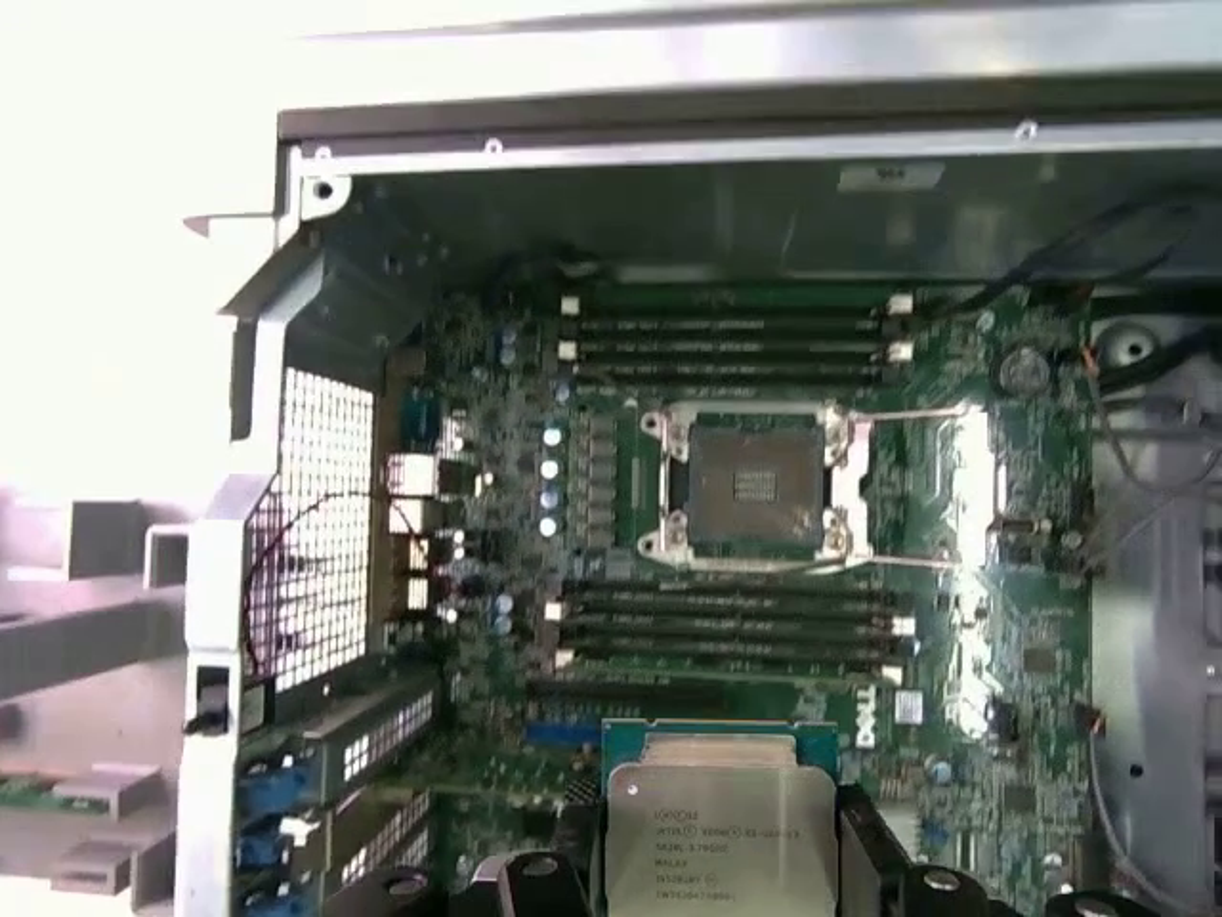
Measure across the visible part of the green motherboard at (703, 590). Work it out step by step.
Physical span ≈ 29.7 cm
Endpoints: (402, 583), (1088, 600)
Apparent span = √((1088 − 402)² + (600 − 583)²) = 686 px
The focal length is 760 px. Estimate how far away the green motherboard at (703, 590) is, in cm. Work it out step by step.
Depth = focal length × physical span ÷ apparent span = 760 × 29.7 ÷ 686 = 32.9 cm
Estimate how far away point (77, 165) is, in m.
0.413
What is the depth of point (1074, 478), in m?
0.321
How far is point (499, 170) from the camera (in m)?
0.207
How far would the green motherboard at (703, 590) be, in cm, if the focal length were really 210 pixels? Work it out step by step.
Depth = focal length × physical span ÷ apparent span = 210 × 29.7 ÷ 686 = 9.1 cm
